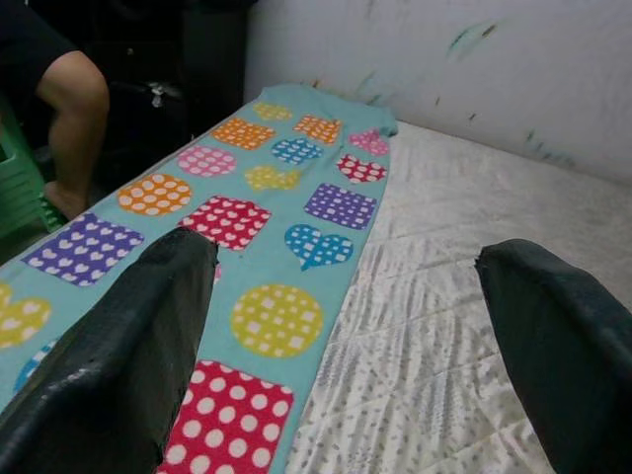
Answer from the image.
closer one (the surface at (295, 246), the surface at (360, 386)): the surface at (360, 386)
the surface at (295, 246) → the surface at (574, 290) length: 0.65 m
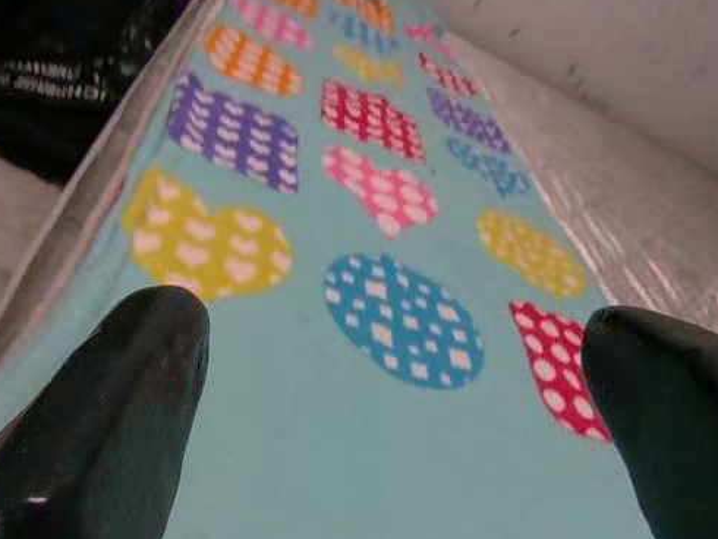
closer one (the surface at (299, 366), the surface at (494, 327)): the surface at (299, 366)
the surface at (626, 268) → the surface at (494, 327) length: 0.34 m
